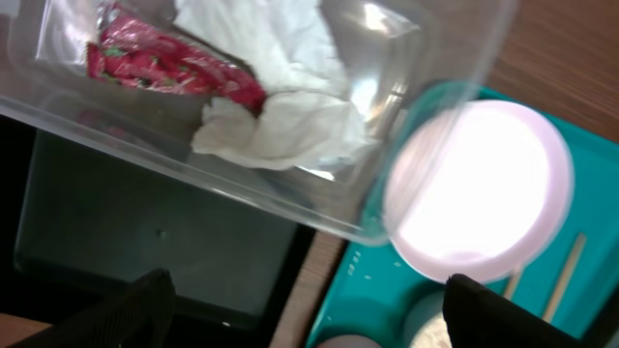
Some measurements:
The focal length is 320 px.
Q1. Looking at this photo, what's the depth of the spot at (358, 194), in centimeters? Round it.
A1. 31 centimeters

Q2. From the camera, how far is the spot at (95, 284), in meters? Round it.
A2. 0.31 meters

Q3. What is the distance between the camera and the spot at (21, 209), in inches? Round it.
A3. 11 inches

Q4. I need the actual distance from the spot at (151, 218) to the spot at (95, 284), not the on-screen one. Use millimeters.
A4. 94 millimeters

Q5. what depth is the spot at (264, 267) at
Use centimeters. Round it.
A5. 32 centimeters

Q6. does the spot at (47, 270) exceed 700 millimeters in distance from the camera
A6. No

